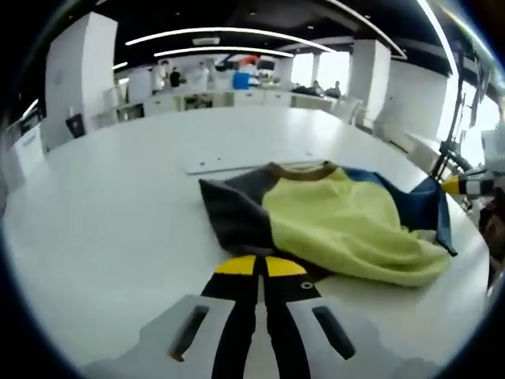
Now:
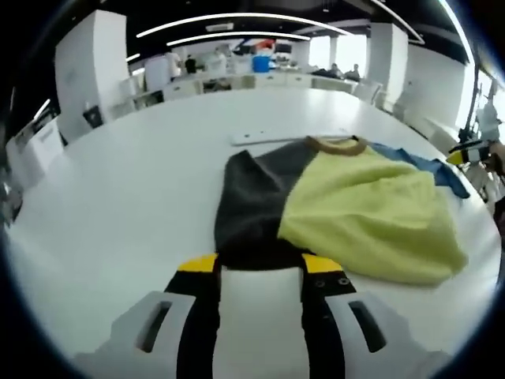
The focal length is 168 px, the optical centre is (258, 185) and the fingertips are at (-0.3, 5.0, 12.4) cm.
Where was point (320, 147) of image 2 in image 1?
[282, 173]
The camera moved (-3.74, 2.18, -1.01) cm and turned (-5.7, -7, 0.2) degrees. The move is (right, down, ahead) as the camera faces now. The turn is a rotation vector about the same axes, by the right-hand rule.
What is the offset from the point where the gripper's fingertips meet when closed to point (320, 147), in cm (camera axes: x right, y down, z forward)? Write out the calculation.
Same point in image 1: (282, 173)
Lens distortion: too large to triangulate
Depth ≈ 26.8 cm
Right of the camera ≈ 10.6 cm
Down from the camera ≈ -6.5 cm
From the fingertips = (right, down, depth) - fingertips = (10.6, -6.5, 26.8) - (-0.3, 5.0, 12.4) = (10.9, -11.5, 14.4) cm
Would the fingertips close on that exact spot? no
